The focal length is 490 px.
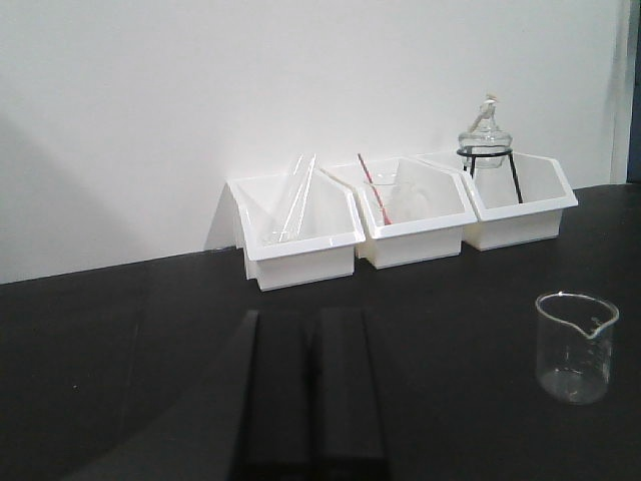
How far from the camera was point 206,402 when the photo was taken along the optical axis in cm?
8.1

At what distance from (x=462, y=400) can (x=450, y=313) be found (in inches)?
5.80

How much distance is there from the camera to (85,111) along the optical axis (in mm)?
725

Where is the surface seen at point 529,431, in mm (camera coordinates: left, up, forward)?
(-163, -158, 369)

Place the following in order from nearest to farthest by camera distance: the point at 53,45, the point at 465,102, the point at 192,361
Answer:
1. the point at 192,361
2. the point at 53,45
3. the point at 465,102

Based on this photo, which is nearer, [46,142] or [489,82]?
[46,142]

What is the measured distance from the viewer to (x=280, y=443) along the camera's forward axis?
0.252 feet

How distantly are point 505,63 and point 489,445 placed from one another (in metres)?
0.706

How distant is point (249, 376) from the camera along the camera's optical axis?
0.290 feet

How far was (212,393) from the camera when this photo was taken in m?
0.084

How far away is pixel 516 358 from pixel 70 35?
696 millimetres

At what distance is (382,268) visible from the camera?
680 mm

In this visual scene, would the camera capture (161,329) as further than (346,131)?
No

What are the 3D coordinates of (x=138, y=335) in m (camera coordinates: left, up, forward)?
(0.195, -0.132, 0.563)

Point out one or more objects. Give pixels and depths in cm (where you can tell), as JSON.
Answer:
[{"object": "white bins", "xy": [301, 265], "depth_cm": 64.0}, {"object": "beaker", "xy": [576, 346]}]

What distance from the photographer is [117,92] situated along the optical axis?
2.393 ft

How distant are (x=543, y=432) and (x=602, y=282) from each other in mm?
291

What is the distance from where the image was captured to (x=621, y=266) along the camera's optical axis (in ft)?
2.047
